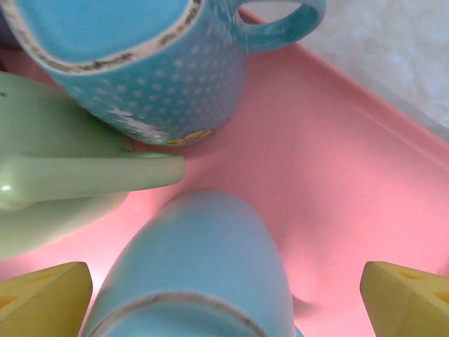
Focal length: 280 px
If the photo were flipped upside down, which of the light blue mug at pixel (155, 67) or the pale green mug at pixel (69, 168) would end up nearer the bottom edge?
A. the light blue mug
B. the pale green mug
A. the light blue mug

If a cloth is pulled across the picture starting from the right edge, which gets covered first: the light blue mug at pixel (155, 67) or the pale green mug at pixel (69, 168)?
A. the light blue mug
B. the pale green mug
A. the light blue mug

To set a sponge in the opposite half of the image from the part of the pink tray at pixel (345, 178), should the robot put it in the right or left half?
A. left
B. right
A. left

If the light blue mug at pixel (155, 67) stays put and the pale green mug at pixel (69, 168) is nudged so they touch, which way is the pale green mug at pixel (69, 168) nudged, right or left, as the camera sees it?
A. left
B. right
B. right

